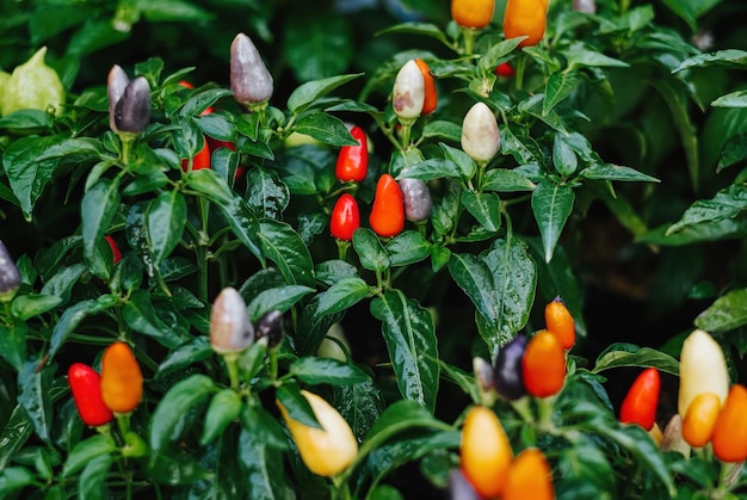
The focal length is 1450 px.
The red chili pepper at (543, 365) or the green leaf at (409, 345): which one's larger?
The green leaf.
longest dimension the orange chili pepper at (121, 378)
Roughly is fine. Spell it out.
Twenty-five millimetres.
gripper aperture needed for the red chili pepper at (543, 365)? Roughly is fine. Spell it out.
Fourteen millimetres.
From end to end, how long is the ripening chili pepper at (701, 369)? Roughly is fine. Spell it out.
Thirty-two millimetres.
